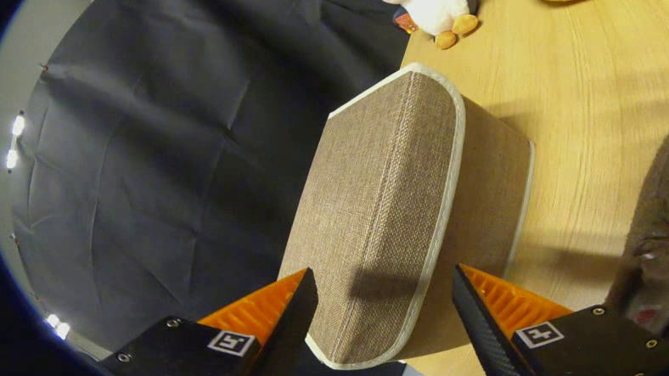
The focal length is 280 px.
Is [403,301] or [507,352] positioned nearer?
[507,352]

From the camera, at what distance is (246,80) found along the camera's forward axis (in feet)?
2.756

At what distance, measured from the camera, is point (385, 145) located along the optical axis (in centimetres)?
19.0

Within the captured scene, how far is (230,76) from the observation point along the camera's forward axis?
2.698 ft

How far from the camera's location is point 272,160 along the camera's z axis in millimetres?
885

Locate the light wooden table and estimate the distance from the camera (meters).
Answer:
(595, 88), 0.176 meters

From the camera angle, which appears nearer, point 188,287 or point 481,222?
point 481,222

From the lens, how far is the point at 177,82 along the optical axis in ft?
2.520

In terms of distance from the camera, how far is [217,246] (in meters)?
0.835

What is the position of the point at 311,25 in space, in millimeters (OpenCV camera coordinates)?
(-113, -673, 855)

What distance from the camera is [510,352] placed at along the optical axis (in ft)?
0.198

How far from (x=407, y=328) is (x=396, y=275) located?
0.169 feet

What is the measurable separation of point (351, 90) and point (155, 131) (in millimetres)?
721

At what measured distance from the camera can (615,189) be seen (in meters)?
0.153

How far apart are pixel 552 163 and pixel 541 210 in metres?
0.060

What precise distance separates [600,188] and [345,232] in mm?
237

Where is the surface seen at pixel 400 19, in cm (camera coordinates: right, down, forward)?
(12.4, -40.4, 46.9)

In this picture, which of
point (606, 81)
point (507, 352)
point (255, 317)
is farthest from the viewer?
point (606, 81)

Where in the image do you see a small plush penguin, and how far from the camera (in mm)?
[429,2], 374 mm
